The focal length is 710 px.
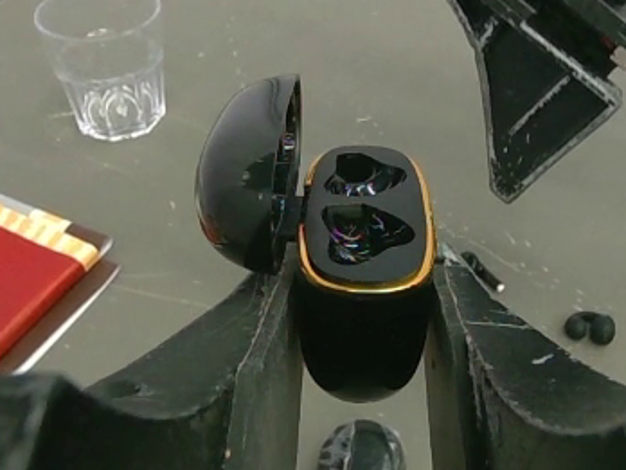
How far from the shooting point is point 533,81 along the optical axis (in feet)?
0.978

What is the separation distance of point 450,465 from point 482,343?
0.015m

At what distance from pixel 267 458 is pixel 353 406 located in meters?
0.284

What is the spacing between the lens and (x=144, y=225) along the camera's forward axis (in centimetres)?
45.8

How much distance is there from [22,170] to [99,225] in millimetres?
86

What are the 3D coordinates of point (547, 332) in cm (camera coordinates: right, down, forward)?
(13.3, 5.5, 39.7)

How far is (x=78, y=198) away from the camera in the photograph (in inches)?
18.74

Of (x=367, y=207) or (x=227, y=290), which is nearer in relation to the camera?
(x=367, y=207)

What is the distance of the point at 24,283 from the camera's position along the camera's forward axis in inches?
16.21

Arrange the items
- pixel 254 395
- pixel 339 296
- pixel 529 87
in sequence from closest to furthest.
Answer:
pixel 254 395 → pixel 339 296 → pixel 529 87

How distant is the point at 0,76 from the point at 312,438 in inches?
16.14

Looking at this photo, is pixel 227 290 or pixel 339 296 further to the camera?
pixel 227 290

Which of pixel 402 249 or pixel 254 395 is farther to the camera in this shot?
pixel 402 249

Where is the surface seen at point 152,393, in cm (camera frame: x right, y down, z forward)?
(-1.6, 1.6, 7.5)

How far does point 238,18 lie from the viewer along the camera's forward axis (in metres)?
0.648

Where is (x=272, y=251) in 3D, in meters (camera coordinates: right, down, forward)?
(-0.006, 0.002, 0.109)

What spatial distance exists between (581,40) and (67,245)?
0.308 metres

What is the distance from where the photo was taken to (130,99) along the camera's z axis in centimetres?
50.1

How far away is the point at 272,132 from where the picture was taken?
113mm

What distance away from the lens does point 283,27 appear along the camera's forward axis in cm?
63.7

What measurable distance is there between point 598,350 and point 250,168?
1.094ft

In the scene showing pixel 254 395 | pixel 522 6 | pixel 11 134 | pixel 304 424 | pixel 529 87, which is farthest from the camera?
pixel 11 134

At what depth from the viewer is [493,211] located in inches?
18.29
